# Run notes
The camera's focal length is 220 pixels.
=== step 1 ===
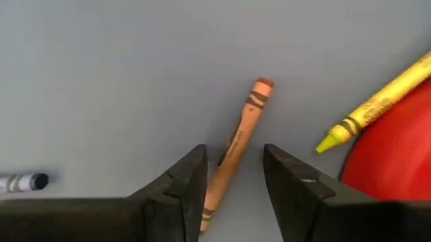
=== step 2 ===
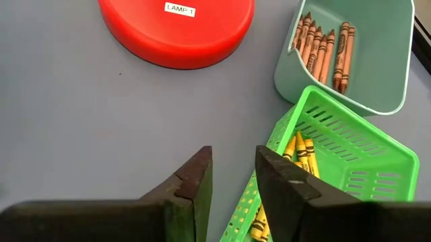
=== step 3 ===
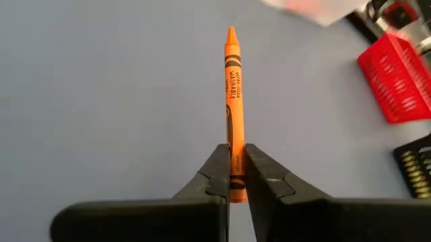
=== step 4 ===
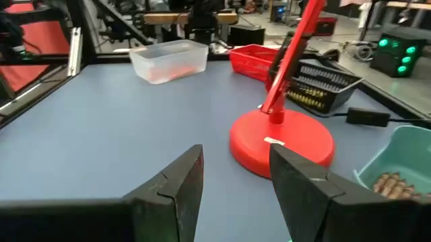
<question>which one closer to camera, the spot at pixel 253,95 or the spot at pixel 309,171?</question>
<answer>spot at pixel 309,171</answer>
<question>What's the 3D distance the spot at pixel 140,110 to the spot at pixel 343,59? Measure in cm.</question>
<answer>386.0</answer>
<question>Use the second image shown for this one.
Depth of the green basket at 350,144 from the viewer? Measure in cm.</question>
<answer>19.3</answer>
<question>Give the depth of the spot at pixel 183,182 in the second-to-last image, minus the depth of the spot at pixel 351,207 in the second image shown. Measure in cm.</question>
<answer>9.5</answer>
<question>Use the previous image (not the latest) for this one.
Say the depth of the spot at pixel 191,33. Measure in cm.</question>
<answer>19.2</answer>
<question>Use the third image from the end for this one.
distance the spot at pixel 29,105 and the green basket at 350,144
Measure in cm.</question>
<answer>26.6</answer>
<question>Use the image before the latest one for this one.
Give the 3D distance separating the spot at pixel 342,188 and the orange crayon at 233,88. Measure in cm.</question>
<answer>18.7</answer>
